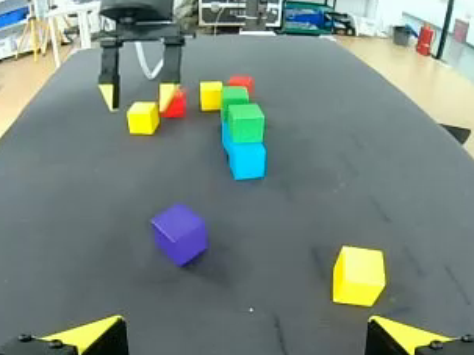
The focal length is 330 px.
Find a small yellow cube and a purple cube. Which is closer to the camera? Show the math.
Small yellow cube: at (208, 88), depth ~ 42.2 cm
Purple cube: at (180, 232), depth ~ 22.7 cm
Comparison: 22.7 < 42.2
Closer to the camera: purple cube
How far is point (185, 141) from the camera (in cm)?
36.9
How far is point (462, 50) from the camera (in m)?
3.25
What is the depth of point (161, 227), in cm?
22.9
